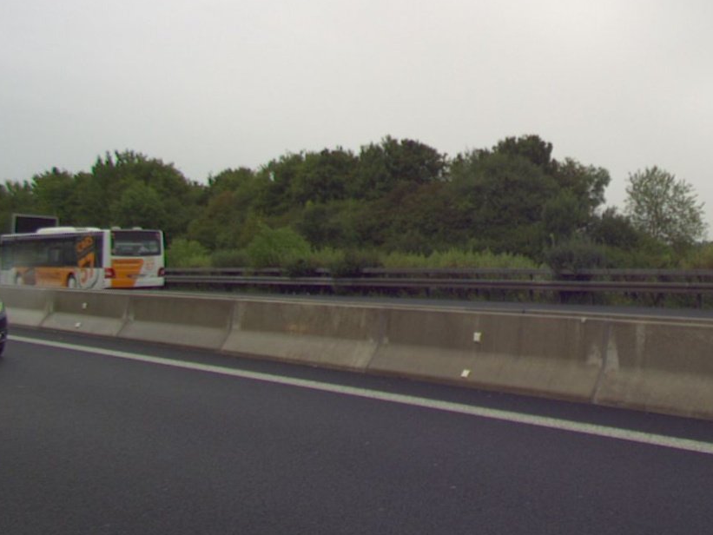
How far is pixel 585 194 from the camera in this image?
227ft

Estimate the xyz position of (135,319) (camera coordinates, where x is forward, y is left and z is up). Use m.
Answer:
(16.17, 3.71, -0.86)

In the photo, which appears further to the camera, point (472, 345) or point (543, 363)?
point (472, 345)

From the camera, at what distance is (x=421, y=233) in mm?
68664

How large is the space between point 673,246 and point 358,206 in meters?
28.0

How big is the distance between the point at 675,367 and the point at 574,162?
65.3m

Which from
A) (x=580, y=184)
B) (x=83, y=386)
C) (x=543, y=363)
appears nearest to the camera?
(x=543, y=363)

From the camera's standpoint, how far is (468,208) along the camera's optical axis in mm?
66228

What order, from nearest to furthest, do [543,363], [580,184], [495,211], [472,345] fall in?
[543,363]
[472,345]
[495,211]
[580,184]

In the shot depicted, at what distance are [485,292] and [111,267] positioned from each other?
15.7 meters

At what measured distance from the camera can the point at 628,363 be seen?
26.3ft

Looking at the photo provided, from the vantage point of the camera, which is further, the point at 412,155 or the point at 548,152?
the point at 412,155

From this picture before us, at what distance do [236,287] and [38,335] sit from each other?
24972mm

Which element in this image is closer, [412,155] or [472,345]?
[472,345]

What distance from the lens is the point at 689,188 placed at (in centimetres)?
7129

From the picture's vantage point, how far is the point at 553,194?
68.2 meters

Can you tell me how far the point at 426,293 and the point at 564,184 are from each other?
4127 centimetres

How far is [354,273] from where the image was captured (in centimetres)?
3662

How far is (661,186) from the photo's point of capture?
2839 inches

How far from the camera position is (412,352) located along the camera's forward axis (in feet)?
34.4

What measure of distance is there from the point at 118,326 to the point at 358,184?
62641mm

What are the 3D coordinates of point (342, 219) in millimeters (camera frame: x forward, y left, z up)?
(77630, 991, 4104)

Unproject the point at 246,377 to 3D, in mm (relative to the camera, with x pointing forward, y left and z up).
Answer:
(11247, 1300, -1304)
